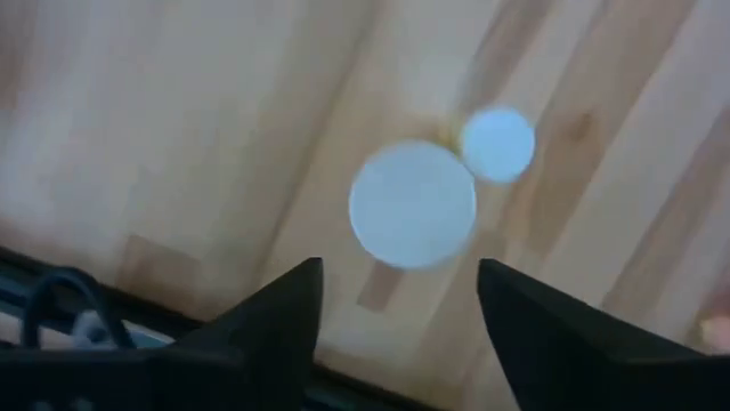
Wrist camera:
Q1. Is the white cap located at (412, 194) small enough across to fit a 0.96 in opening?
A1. no

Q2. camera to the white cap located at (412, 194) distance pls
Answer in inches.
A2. 4.9

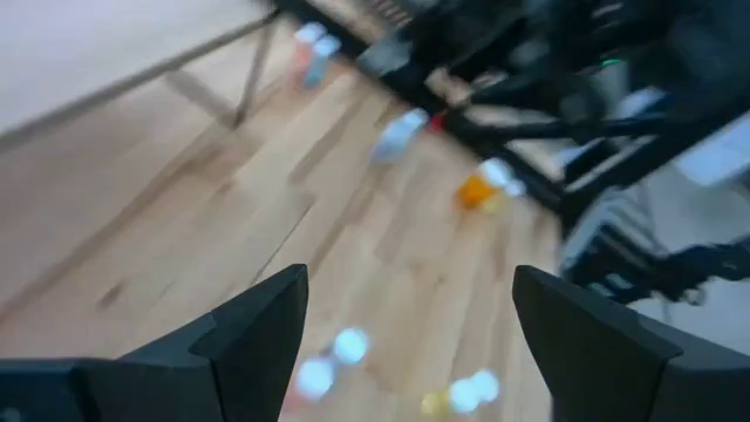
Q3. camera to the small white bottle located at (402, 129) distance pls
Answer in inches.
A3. 19.3

